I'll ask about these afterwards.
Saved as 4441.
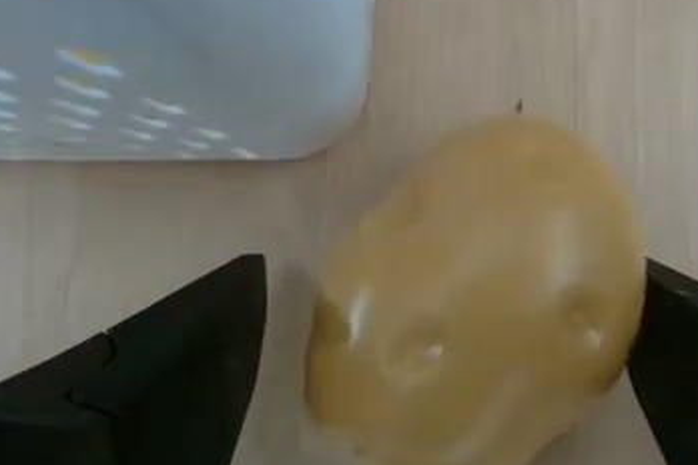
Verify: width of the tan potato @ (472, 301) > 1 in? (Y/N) Y
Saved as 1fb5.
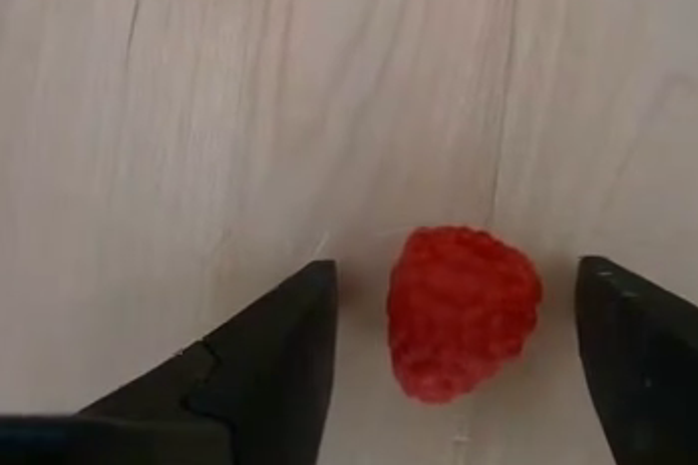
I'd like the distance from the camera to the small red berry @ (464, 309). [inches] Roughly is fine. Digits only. 4
